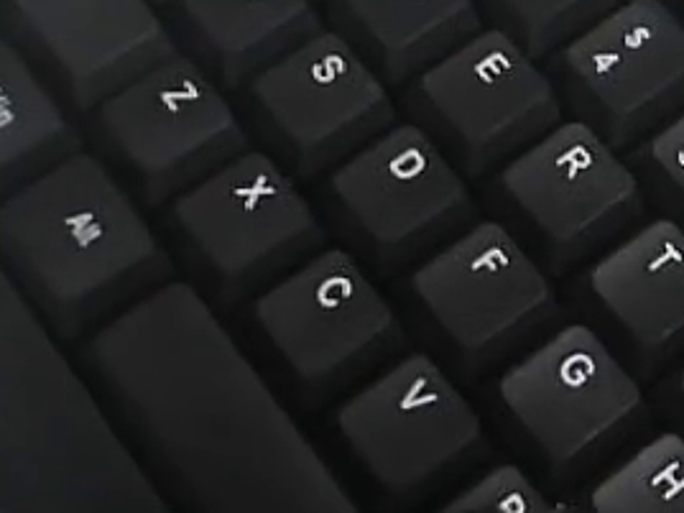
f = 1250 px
What's the z-distance of the spot at pixel x=312, y=88 from the camera? (Unit: mm) Tell me briefly.
Answer:
Estimated at 183 mm.
What is the direct line distance between the spot at pixel x=680, y=498 and the spot at pixel x=312, y=88? (Unit: mm) Tell me briefly.
Answer:
approx 77 mm
How far is the spot at pixel x=343, y=128 from me, looking through this camera? (Unit: mm) Tell me briefly.
Answer:
180 mm, roughly.
